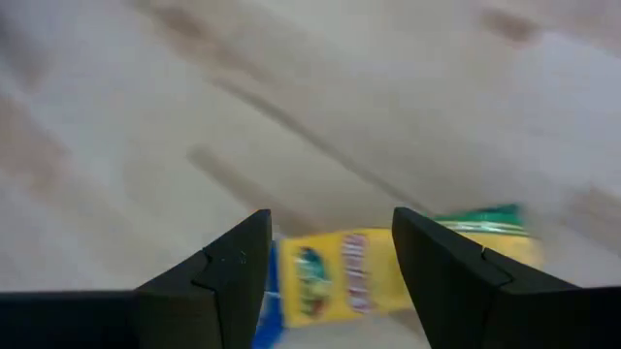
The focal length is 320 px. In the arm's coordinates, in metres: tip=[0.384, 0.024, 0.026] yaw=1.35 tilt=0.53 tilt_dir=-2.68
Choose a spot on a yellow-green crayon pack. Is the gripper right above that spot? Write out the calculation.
Yellow-green crayon pack: at (340, 272)
Where the gripper would land: (361, 216)
Offset right in the image ≈ -0.005 m
Offset up in the image ≈ -0.021 m
Image right, in the arm's axes = (cos(yaw), sin(yaw)) = (cos(1.35), sin(1.35)) = (0.219, 0.976)
Image up, in the arm's axes = (-sin(yaw), cos(yaw)) = (-0.976, 0.219)
Move = offset right · image right + offset up · image up = -0.005 · (0.219, 0.976) + (-0.021) · (-0.976, 0.219) = (0.019, -0.009) m
Goal = tip + move = (0.384, 0.024) + (0.019, -0.009) = (0.403, 0.015) m
Distance to move = √(0.019² + (-0.009)²) = 0.021 m
Lined up (within 0.02 m)? 0.021 ≥ 0.02, so no
